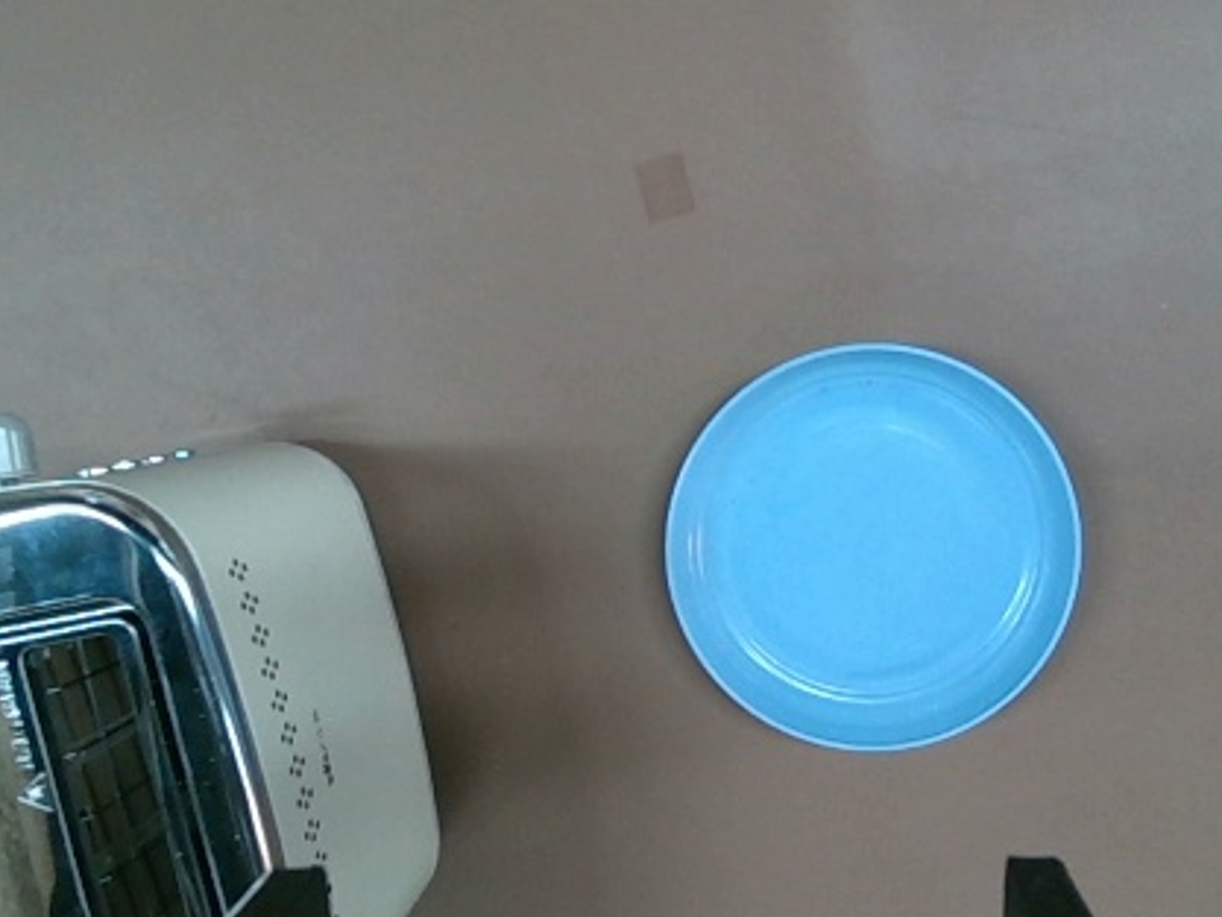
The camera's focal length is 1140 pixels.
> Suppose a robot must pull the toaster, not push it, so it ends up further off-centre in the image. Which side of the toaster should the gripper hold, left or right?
left
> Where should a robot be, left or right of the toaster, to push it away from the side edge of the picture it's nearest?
left
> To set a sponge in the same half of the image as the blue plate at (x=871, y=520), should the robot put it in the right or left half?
right
